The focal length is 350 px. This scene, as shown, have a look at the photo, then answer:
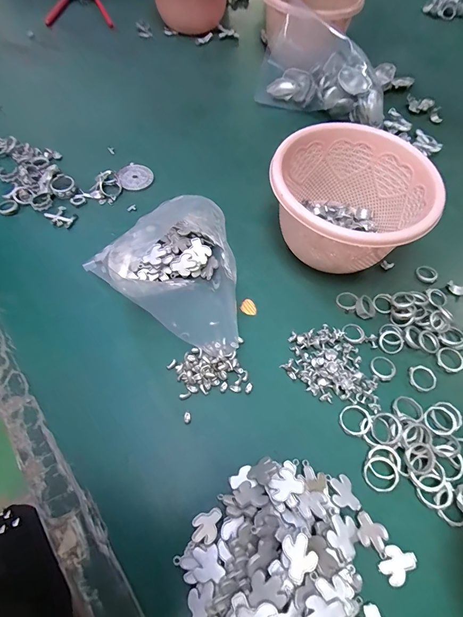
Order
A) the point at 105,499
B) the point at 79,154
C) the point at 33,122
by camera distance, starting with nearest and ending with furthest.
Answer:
1. the point at 105,499
2. the point at 33,122
3. the point at 79,154

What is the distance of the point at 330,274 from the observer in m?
0.357

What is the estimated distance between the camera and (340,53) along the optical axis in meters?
0.477

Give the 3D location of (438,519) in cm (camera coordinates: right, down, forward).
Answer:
(14.9, 15.3, 24.9)

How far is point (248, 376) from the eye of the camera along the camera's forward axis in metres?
0.300

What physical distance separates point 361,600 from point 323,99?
0.547m

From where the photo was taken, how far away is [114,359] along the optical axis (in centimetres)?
31.0

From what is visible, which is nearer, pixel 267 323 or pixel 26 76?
pixel 267 323

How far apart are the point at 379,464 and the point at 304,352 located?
0.103 meters

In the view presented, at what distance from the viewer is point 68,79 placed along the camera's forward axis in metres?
0.622

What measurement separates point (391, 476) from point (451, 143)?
46.0 centimetres

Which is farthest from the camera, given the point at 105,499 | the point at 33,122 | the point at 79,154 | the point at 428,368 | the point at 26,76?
the point at 79,154

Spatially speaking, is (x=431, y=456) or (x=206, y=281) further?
(x=206, y=281)

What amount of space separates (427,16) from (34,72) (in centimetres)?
74.0

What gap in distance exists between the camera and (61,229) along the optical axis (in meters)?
0.377

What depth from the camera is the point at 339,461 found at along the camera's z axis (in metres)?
0.268

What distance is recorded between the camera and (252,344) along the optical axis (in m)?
0.319

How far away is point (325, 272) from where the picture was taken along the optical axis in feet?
1.161

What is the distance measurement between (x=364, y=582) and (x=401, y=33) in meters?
0.826

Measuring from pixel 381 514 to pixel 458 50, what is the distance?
0.782 m

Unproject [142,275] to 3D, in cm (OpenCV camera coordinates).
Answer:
(-8.7, -3.2, 33.8)

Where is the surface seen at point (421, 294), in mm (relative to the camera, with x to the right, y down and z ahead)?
(190, -14, 346)

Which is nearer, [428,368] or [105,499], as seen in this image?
[105,499]
